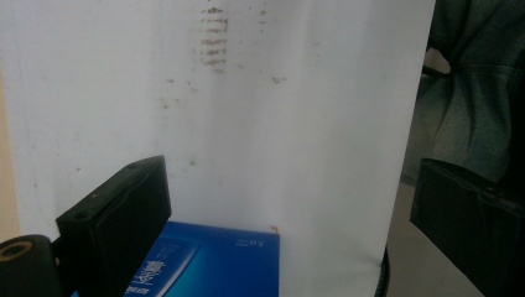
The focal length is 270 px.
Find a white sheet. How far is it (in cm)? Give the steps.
Position in the image: (297, 124)
Opposite edges: (13, 148), (405, 148)
Span in the image = 405 - 13 = 392 px
True span ≈ 49.9 cm
Distance from the camera = focal length · true span / span in the image = 270 · 49.9 / 392 = 34.4 cm
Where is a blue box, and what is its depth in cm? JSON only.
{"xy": [217, 260], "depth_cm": 28.6}
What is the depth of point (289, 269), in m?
0.364
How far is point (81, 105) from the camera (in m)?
0.332
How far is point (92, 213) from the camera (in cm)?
6.2
